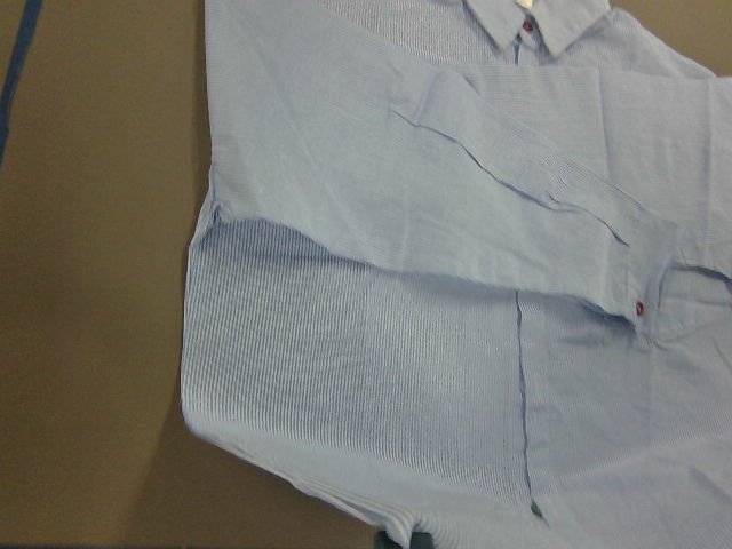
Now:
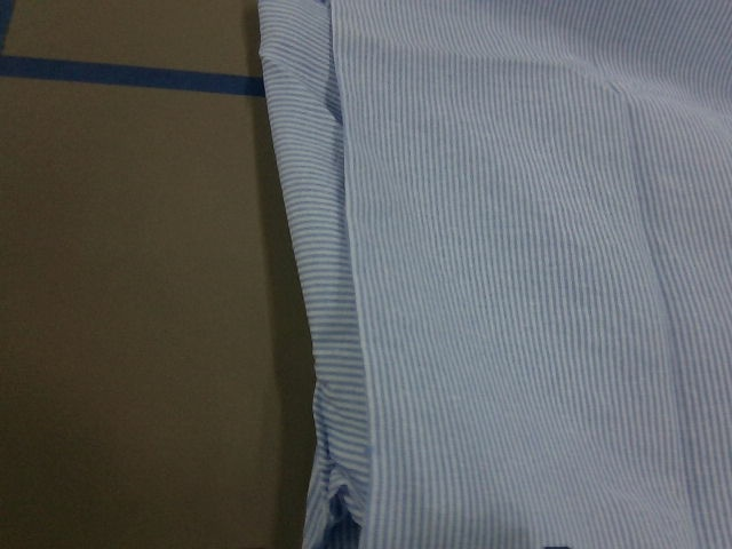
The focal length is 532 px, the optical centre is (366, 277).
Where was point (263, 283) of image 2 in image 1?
[184, 99]
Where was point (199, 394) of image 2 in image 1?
[144, 143]
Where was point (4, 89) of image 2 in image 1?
out of view
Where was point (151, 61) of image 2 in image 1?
out of view
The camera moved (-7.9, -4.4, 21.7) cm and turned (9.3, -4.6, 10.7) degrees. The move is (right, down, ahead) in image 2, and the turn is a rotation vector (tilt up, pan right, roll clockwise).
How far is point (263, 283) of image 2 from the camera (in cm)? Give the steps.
Same point in image 1: (184, 99)
Lens distortion: small
Without the rotation = (184, 99) rotated by (-9.3, 4.6, -10.7) degrees = (216, 224)
Parallax in y = 224 − 283 = -59 px
Pixels from centre = 224 − 277 = -53 px
Depth = (focal length × move down − pixels from centre × move ahead) / parallax = (532 × (-4.4) − (-53) × 21.7) / (-59) = (-2340.8 − (-1150.1)) / (-59) = -1190.7 / (-59) = 20.2 cm
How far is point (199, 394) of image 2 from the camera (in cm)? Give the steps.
Same point in image 1: (144, 143)
Lens distortion: small
Without the rotation = (144, 143) rotated by (-9.3, 4.6, -10.7) degrees = (185, 271)
Parallax in y = 271 − 394 = -123 px
Pixels from centre = 271 − 277 = -6 px
Depth = (focal length × move down − pixels from centre × move ahead) / parallax = (532 × (-4.4) − (-6) × 21.7) / (-123) = (-2340.8 − (-130.2)) / (-123) = -2210.6 / (-123) = 18.0 cm
